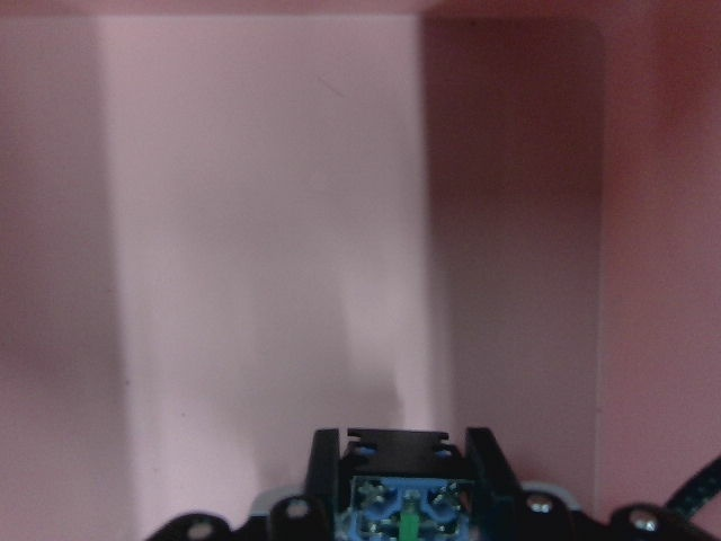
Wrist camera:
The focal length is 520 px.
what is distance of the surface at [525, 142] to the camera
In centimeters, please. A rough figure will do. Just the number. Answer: 17
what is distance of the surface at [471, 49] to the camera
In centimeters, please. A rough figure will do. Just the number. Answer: 16
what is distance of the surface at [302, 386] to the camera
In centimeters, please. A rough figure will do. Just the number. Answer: 17
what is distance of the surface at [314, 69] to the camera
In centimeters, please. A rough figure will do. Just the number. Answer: 16
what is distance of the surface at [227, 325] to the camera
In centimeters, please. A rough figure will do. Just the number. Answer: 16
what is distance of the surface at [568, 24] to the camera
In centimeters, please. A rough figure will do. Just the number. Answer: 16
